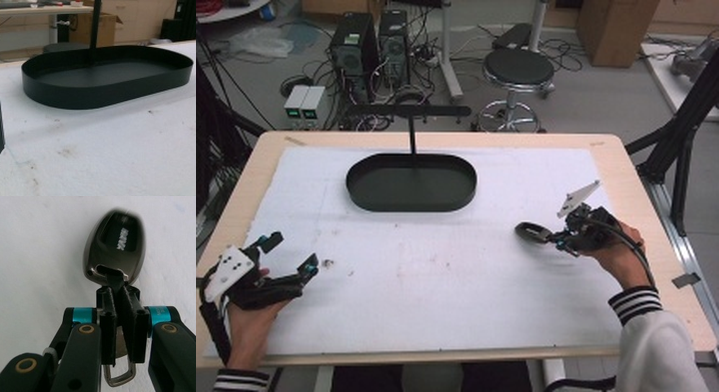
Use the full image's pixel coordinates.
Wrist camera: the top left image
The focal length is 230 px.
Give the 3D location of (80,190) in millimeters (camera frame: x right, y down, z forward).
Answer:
(-13, 69, 173)

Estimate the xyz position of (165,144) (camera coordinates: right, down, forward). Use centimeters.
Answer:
(6.6, 4.6, 23.5)

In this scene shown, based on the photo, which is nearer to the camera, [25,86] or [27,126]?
[27,126]

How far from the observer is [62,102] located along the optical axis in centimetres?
27.9

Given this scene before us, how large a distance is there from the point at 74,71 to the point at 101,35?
79.32 inches

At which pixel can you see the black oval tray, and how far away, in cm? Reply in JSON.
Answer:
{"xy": [107, 77], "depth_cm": 39.1}

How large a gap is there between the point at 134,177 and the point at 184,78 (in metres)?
0.23

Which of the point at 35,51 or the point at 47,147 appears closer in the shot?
the point at 47,147

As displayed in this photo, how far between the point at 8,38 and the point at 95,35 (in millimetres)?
1653

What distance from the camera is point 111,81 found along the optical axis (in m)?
0.37

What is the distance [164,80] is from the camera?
342 millimetres

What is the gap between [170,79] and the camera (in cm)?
34.9

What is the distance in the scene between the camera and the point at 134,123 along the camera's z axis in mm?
266

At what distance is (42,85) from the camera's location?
0.903 feet

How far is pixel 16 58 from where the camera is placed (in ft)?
6.39

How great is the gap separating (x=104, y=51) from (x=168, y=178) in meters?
0.30

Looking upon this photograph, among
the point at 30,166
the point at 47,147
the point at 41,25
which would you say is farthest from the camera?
the point at 41,25

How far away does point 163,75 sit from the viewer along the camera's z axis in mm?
336
